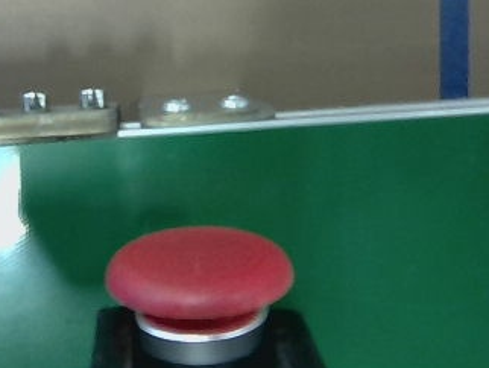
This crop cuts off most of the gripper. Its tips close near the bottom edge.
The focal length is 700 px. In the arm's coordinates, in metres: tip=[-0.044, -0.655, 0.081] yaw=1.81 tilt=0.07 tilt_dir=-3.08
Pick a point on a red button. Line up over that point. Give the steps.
Red button: at (193, 279)
Spot straight below the gripper: (210, 351)
Gap right in the image ~ -0.004 m
Gap up in the image ~ 0.021 m
Image right, in the arm's axes = (cos(yaw), sin(yaw)) = (cos(1.81), sin(1.81)) = (-0.237, 0.972)
Image up, in the arm's axes = (-sin(yaw), cos(yaw)) = (-0.972, -0.237)
Move = gap right * image right + gap up * image up = -0.004 * (-0.237, 0.972) + 0.021 * (-0.972, -0.237) = (-0.019, -0.009) m
New position = tip + move = (-0.044, -0.655) + (-0.019, -0.009) = (-0.063, -0.664) m
Distance to move = sqrt((-0.019)**2 + (-0.009)**2) = 0.021 m
Lined up before the move (within 0.02 m)? 0.021 >= 0.02, so no
